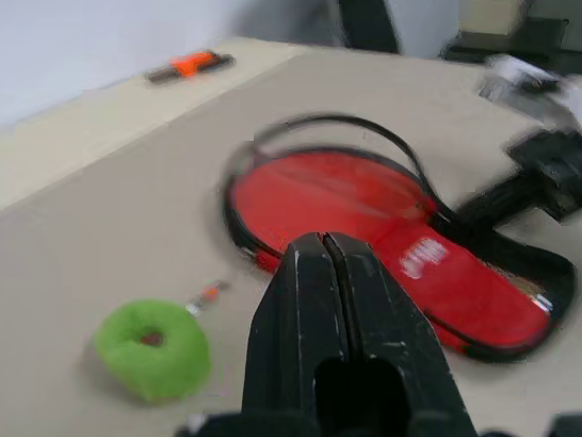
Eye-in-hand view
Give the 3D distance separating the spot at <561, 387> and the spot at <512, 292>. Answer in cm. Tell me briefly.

Straight line: 5.4 centimeters.

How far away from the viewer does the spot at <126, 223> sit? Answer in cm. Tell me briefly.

Roughly 36.1 centimeters.

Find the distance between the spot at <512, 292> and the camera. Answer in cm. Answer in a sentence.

It's 24.9 centimeters away.

